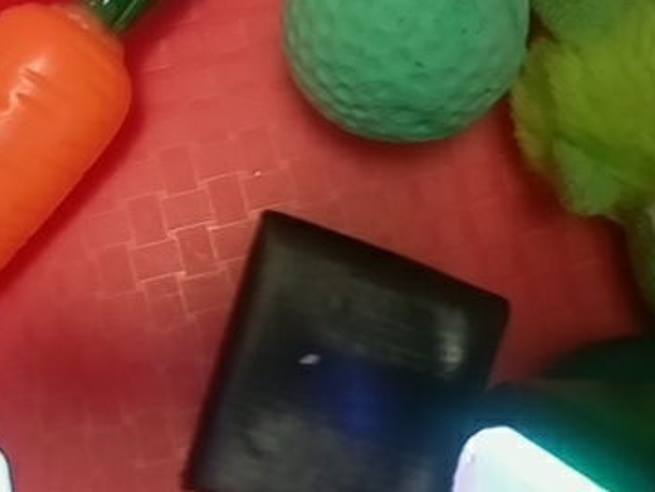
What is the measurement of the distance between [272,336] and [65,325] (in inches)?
1.72

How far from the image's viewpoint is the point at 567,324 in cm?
12.8

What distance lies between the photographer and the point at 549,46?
107mm

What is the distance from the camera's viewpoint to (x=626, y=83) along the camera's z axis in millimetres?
101

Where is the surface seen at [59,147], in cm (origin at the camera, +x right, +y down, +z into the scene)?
(-4.4, -1.6, 9.5)

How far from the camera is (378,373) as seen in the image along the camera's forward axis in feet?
0.340

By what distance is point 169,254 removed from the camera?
11.7cm

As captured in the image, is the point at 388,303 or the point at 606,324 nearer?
the point at 388,303

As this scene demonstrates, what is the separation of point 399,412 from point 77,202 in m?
0.072

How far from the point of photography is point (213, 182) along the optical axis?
0.120m

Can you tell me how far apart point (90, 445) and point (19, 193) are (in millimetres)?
52

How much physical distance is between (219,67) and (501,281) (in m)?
0.071

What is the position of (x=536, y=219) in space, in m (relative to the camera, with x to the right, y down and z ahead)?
(0.042, -0.005, 0.129)

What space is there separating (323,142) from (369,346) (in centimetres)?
4.3

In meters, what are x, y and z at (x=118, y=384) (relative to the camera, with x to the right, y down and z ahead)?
(-0.040, 0.027, 0.115)

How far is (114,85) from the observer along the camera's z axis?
9.9 cm

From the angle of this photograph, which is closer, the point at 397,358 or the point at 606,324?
the point at 397,358

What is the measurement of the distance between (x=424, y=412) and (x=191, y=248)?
5.2 centimetres

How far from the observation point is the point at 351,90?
9.6 cm

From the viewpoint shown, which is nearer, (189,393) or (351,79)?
(351,79)

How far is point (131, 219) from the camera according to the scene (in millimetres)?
117
